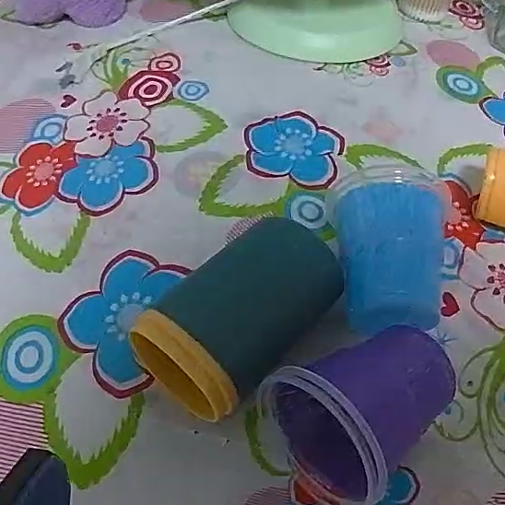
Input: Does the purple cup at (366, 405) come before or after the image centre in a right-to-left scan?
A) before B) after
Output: A
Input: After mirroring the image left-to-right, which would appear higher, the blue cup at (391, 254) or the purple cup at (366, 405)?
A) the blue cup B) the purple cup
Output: A
